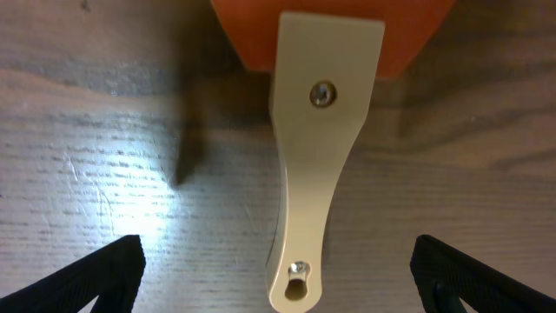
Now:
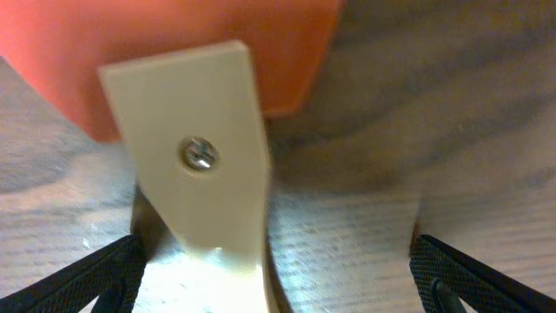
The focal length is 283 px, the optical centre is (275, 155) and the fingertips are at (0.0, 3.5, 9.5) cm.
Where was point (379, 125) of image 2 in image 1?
[424, 106]
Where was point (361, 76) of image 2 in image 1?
[425, 68]
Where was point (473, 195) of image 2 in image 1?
[464, 168]
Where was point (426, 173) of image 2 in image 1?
[442, 147]
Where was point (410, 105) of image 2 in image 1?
[448, 97]
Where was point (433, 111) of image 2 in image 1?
[460, 105]
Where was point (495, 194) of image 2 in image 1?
[476, 170]
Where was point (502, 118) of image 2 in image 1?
[498, 120]
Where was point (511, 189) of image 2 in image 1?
[485, 168]
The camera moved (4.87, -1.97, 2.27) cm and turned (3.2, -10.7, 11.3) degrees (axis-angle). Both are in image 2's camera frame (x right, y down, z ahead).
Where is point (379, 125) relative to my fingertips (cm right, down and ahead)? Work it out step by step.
Match in image 1: (424, 106)
Lens distortion: small
Corrected for the turn = (424, 106) rotated by (-3.2, 10.7, -11.3) degrees = (484, 80)
Parallax in x = 484 - 379 = 105 px
Pixels from centre = 484 - 275 = 209 px
Depth = (focal length · move right - pixels from centre · move ahead) / parallax = (283 · 4.87 - 209 · 2.27) / 105 = (1378.21 - 474.43) / 105 = 903.78 / 105 = 8.6 cm
Right of the camera = (x - centre x) · depth / focal length = (379 - 275) · 8.6 / 283 = 3.2 cm
Down from the camera = (y - centre y) · depth / focal length = (125 - 155) · 8.6 / 283 = -0.9 cm
From the fingertips = (right, down, depth) - fingertips = (3.2, -0.9, 8.6) - (0.0, 3.5, 9.5) = (3.2, -4.4, -0.9) cm
If I closed now, would that point be between the fingertips? no
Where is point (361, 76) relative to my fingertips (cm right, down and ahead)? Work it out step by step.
Match in image 1: (425, 68)
Lens distortion: small
Corrected for the turn = (425, 68) rotated by (-3.2, 10.7, -11.3) degrees = (475, 40)
Parallax in x = 475 - 361 = 114 px
Pixels from centre = 475 - 275 = 200 px
Depth = (focal length · move right - pixels from centre · move ahead) / parallax = (283 · 4.87 - 200 · 2.27) / 114 = (1378.21 - 454) / 114 = 924.21 / 114 = 8.1 cm
Right of the camera = (x - centre x) · depth / focal length = (361 - 275) · 8.1 / 283 = 2.5 cm
Down from the camera = (y - centre y) · depth / focal length = (76 - 155) · 8.1 / 283 = -2.3 cm
From the fingertips = (right, down, depth) - fingertips = (2.5, -2.3, 8.1) - (0.0, 3.5, 9.5) = (2.5, -5.8, -1.4) cm
If I closed now, would that point be between the fingertips? no
